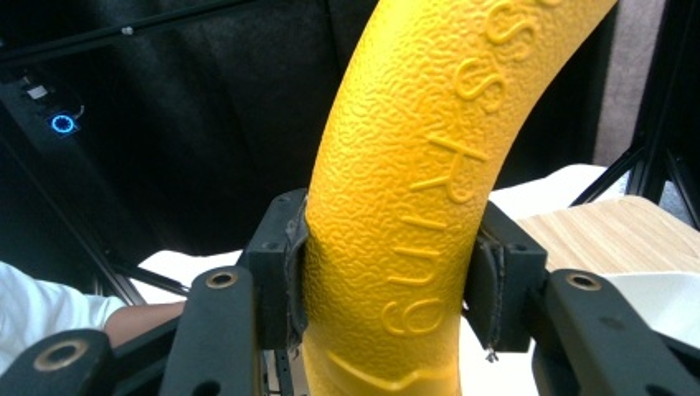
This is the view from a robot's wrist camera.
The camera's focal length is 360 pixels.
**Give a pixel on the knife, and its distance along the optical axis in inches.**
I can't see the knife here.

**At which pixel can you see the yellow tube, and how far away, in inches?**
405,205, 3 inches

